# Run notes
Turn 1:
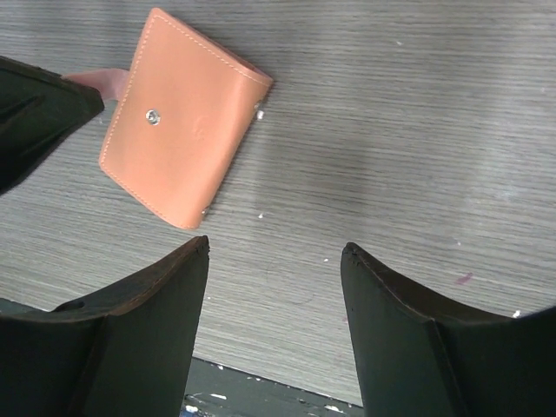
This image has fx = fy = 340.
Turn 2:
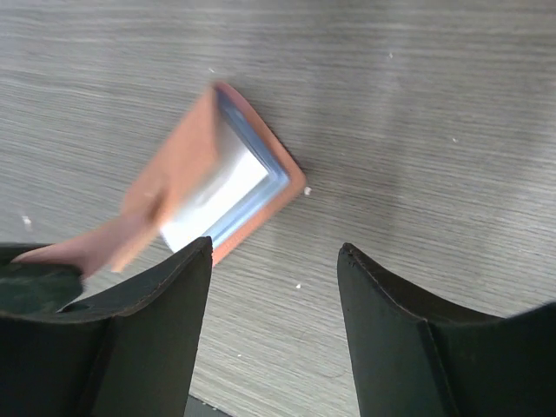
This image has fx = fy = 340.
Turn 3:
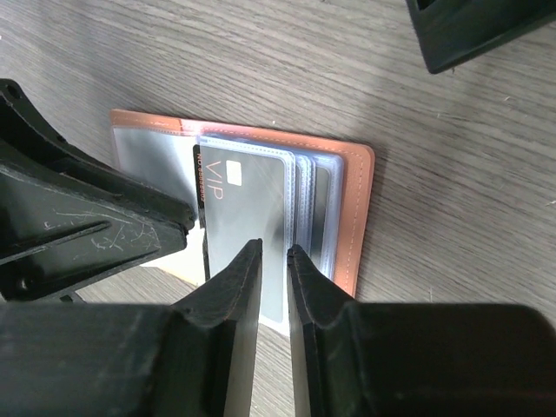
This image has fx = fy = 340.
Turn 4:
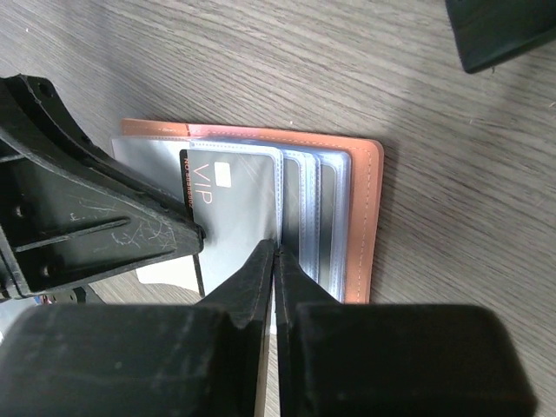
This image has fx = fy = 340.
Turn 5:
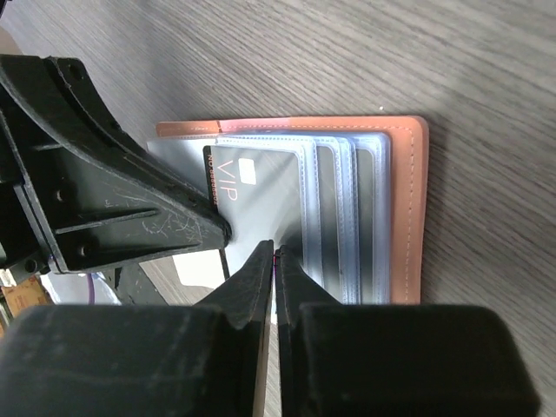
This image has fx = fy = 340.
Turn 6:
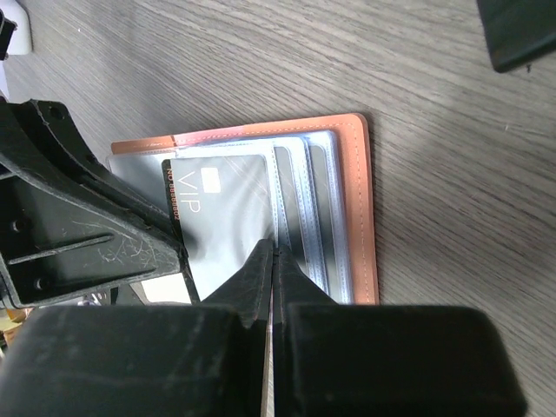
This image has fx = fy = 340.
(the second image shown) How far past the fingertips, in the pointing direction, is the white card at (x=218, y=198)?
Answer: The forward distance from the fingertips along the gripper's pointing direction to the white card at (x=218, y=198) is 0.063 metres.
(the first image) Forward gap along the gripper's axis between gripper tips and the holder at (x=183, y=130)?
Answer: The forward distance from the fingertips along the gripper's pointing direction to the holder at (x=183, y=130) is 0.072 metres.
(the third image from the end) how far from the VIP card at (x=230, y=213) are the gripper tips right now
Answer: From the end effector fingertips to the VIP card at (x=230, y=213) it is 0.027 metres.
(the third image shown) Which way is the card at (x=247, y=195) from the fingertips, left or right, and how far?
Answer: In the left-right direction, the card at (x=247, y=195) is displaced from the claw by 0.012 metres to the left.
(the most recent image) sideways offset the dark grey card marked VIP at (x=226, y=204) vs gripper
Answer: Taken left-right from the claw, the dark grey card marked VIP at (x=226, y=204) is located 0.022 metres to the left.
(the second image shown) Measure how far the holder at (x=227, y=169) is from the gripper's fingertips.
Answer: The straight-line distance between the gripper tips and the holder at (x=227, y=169) is 0.081 metres.
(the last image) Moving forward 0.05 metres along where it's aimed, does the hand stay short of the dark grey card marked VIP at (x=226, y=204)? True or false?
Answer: False
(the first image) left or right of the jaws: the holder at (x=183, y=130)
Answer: To reach the holder at (x=183, y=130), the hand has to go left.
